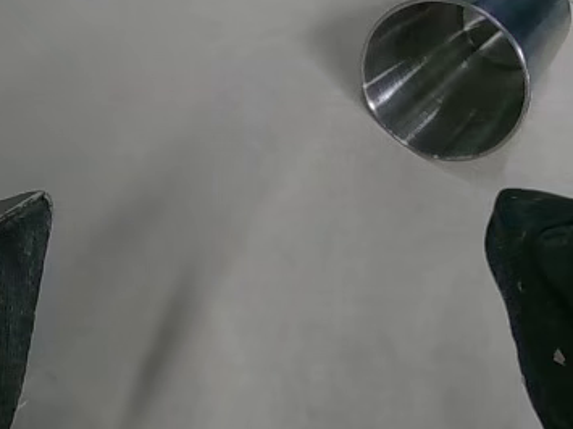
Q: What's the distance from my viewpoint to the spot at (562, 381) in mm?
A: Around 82 mm.
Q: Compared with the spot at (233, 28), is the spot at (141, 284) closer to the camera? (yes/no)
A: Yes.
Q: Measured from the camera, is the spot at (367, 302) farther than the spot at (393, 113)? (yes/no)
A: No.
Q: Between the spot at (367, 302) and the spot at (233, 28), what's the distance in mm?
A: Around 123 mm.
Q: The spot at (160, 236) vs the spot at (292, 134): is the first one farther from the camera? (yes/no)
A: No.
